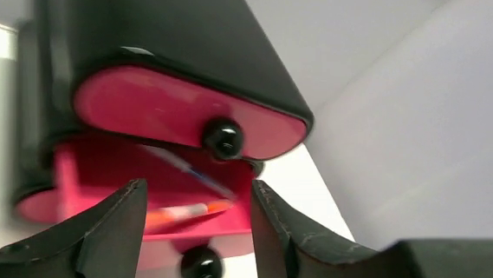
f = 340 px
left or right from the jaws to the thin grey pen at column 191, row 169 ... left
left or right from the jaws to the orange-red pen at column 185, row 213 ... left
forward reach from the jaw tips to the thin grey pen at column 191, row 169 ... 8.7 centimetres
